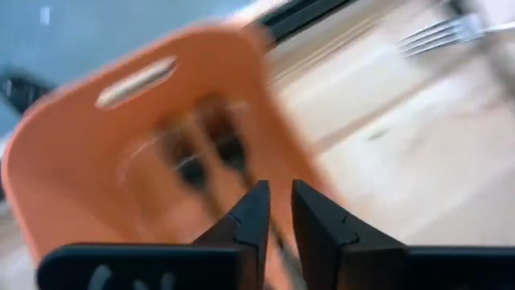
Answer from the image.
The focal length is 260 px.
How far ahead along the tool axis is the bin seen at (80, 161) from the TCP?
4.9 cm
How big is the sideways gap from the hand to the bin seen at (80, 161), and which way?
12.0 cm to the left
